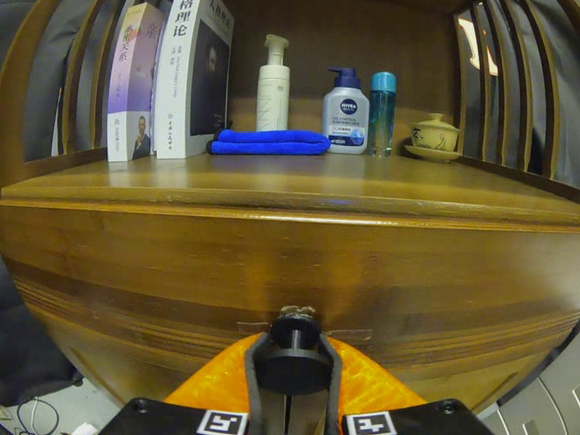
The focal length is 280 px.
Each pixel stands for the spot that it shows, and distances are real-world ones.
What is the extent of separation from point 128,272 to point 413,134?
412 millimetres

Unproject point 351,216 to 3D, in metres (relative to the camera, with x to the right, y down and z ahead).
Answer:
(0.029, -0.001, 0.133)

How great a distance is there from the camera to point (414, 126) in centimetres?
37.5

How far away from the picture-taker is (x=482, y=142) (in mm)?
349

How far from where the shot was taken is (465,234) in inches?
5.02

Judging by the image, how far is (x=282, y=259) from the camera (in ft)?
0.447

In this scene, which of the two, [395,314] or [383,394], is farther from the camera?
[395,314]

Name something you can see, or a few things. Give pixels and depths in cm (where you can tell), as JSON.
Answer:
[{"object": "bench", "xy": [294, 186]}, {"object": "folded blue towel", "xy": [269, 141], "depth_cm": 30.7}, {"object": "small lidded cup", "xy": [435, 135], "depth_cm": 35.0}, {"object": "drawer", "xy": [294, 278], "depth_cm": 13.9}]

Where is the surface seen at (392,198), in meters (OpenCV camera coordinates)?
(0.052, -0.011, 0.137)

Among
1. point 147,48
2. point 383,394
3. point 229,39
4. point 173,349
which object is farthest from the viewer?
point 229,39

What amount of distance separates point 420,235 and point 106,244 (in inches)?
6.90

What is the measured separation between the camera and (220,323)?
0.151m

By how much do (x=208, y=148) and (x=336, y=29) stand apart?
1.121 ft

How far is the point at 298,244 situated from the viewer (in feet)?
0.437

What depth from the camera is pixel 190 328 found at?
155 mm

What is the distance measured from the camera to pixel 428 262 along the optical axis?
5.23 inches

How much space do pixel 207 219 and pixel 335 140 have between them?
26.3 cm

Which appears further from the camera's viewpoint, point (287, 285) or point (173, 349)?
point (173, 349)
